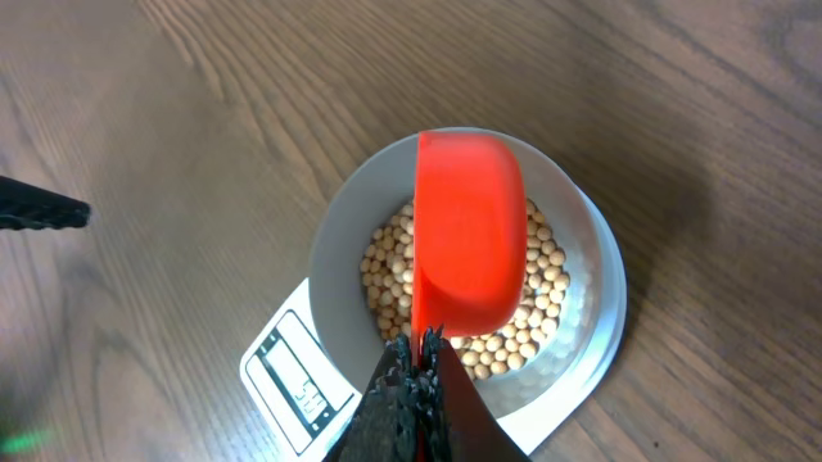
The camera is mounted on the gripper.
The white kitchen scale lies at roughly 24.2 centimetres from the camera.
